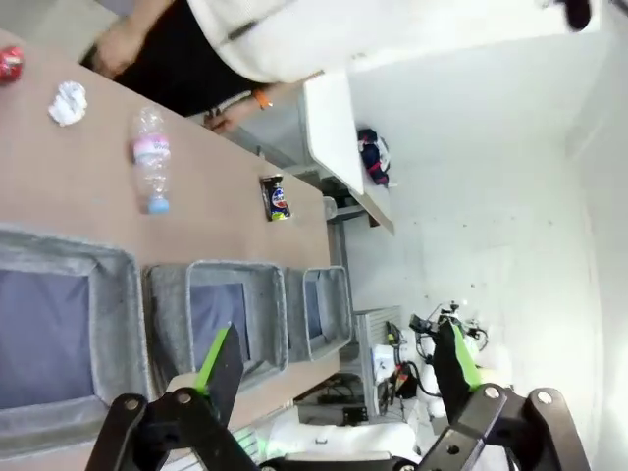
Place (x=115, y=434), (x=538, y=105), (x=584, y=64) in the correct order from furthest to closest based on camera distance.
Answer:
(x=538, y=105) > (x=584, y=64) > (x=115, y=434)

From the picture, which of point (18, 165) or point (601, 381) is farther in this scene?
point (601, 381)

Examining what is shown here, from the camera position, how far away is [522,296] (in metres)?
3.012

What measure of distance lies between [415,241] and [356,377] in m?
1.671

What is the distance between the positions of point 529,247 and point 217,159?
3276 mm

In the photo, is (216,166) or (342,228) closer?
(216,166)

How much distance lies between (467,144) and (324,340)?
279.7 centimetres

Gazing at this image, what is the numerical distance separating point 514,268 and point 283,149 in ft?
7.958

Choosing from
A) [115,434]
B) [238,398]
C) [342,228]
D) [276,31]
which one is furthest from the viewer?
[342,228]

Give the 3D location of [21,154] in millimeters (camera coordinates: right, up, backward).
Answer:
(-364, 106, -319)

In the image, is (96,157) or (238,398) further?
(238,398)

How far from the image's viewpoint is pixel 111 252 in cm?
37.5

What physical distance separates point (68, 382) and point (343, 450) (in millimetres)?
706

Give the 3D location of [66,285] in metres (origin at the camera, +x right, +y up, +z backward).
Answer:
(-0.310, -0.055, -0.362)

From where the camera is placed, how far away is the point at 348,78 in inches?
81.66

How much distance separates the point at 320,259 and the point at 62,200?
814 mm

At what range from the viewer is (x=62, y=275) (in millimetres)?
359

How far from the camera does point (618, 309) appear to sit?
2.132 meters

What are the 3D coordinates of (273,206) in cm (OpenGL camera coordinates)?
(-10.4, 8.0, -83.6)

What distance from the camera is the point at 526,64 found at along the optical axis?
1.835 m

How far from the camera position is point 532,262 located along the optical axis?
3.014 metres

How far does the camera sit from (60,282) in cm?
35.4

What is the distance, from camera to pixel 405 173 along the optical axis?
12.121 feet
